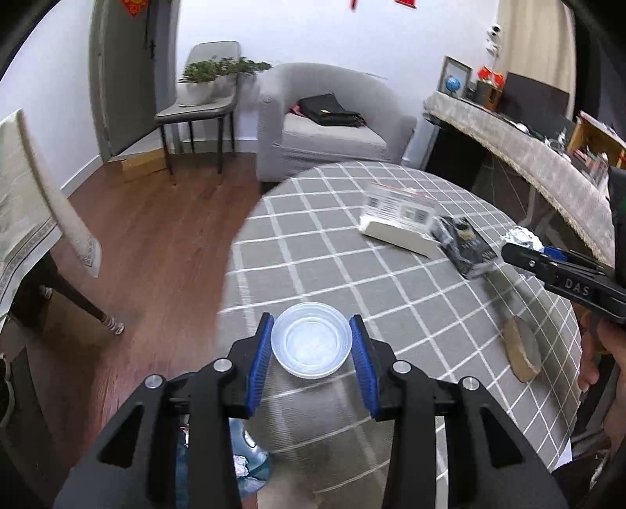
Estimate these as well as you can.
The distance from the camera to pixel [444, 142] comes out to 1230 mm.
Pixel [329, 178] appears at a camera distance of 305 mm.
Ranking pixel [314, 106] and pixel [456, 237] by depth, the farther comes out as pixel [314, 106].
